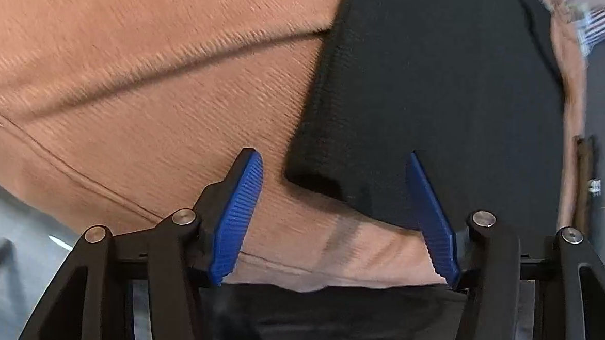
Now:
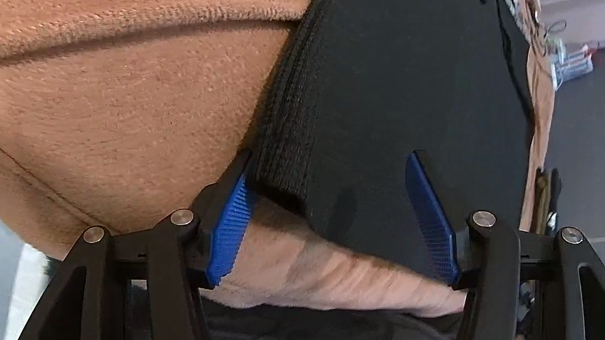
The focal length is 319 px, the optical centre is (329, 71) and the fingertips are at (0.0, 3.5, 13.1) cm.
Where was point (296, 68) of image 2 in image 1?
[329, 73]
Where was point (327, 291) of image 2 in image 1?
[380, 269]
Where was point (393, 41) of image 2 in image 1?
[417, 33]
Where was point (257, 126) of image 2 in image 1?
[300, 124]
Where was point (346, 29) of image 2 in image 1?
[371, 29]
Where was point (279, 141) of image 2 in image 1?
[319, 136]
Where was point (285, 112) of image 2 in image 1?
[323, 112]
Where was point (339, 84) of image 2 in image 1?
[373, 80]
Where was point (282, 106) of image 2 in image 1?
[320, 106]
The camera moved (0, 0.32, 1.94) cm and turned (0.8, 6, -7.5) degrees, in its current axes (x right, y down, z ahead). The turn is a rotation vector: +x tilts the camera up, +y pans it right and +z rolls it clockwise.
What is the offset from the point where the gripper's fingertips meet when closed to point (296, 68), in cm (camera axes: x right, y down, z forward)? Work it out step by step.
Match in image 1: (329, 73)
Lens distortion: small
With the camera's turn undone = (329, 73) rotated by (-0.8, -6, 7.5) degrees = (295, 75)
Parallax in y = 75 - 68 = 7 px, too small to triangulate
Depth ≈ 13.0 cm
Right of the camera = (x - centre x) · depth / focal length = (296 - 329) · 13.0 / 319 = -1.3 cm
Down from the camera = (y - centre y) · depth / focal length = (68 - 71) · 13.0 / 319 = -0.1 cm
From the fingertips = (right, down, depth) - fingertips = (-1.3, -0.1, 13.0) - (0.0, 3.5, 13.1) = (-1.3, -3.6, -0.1) cm
Between the fingers? no
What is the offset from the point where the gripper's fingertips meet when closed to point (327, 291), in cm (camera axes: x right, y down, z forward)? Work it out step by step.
Match in image 1: (380, 269)
Lens distortion: too large to triangulate
Depth ≈ 13.2 cm
Right of the camera ≈ -0.1 cm
Down from the camera ≈ 11.0 cm
From the fingertips = (right, down, depth) - fingertips = (-0.1, 11.0, 13.2) - (0.0, 3.5, 13.1) = (-0.1, 7.5, 0.1) cm
Between the fingers? no
